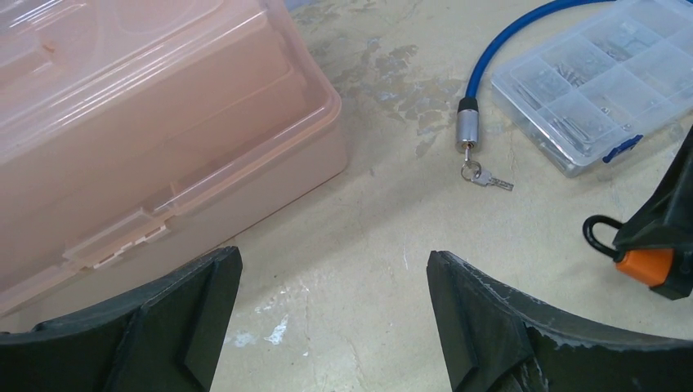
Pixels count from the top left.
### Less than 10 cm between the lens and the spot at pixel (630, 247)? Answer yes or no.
No.

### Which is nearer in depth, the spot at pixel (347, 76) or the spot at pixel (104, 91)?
The spot at pixel (104, 91).

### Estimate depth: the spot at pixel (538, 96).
Approx. 34.3 cm.

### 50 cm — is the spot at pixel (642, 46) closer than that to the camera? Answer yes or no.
Yes.

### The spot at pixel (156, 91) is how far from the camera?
Approx. 22.1 cm.

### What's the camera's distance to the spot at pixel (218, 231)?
Approx. 35.9 cm.

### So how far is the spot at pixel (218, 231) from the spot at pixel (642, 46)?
Approx. 46.1 cm.

